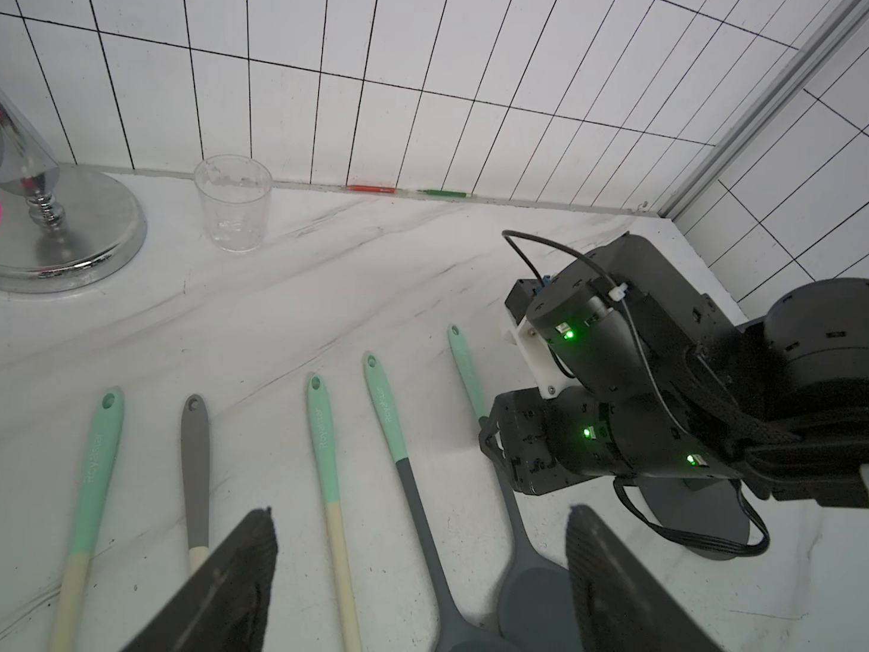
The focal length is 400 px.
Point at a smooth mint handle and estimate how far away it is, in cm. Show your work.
Position in the image: (373, 370)
Edge pixels: (368, 351), (401, 460)
Apparent size = √((401 − 368)² + (460 − 351)²) = 114 px
Actual size ≈ 10.6 cm
Depth = focal length × actual size ÷ apparent size = 400 × 10.6 ÷ 114 = 37.2 cm
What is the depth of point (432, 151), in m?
0.598
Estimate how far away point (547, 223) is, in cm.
66.1
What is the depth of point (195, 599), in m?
0.067
